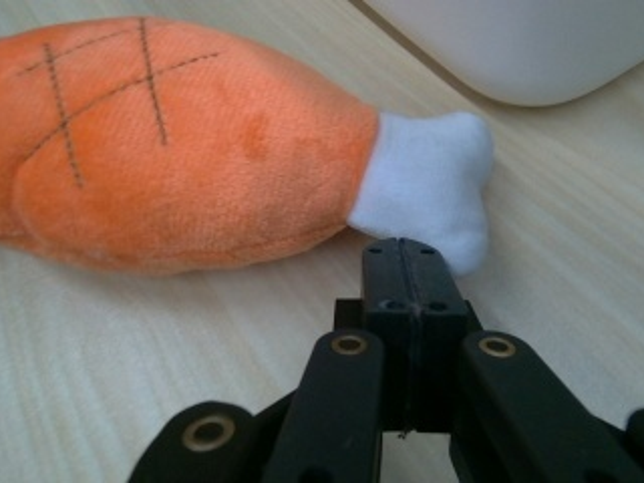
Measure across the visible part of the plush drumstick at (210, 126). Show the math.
Real span ~ 6.0 cm
Edge pixels: (210, 29), (210, 266)
Span in the image = 266 - 29 = 237 px
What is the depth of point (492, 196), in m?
0.137
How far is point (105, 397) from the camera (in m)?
0.118
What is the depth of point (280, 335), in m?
0.122
